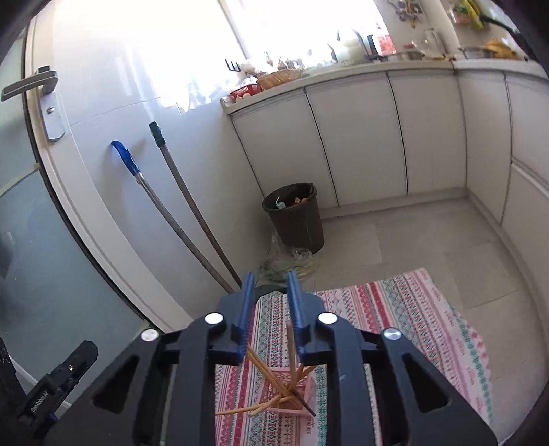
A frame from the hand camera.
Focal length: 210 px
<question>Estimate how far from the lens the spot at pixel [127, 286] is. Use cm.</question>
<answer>31.9cm.</answer>
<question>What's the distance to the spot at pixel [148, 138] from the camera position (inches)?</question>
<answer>I'd say 20.7in.</answer>
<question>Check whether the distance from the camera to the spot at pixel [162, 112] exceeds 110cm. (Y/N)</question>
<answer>N</answer>
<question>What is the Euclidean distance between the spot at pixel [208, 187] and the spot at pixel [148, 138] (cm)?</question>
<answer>Close to 31.4cm.</answer>
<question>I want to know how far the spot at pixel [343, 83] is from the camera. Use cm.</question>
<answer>That's 74.7cm.</answer>
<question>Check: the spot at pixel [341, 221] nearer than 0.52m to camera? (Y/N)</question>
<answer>N</answer>
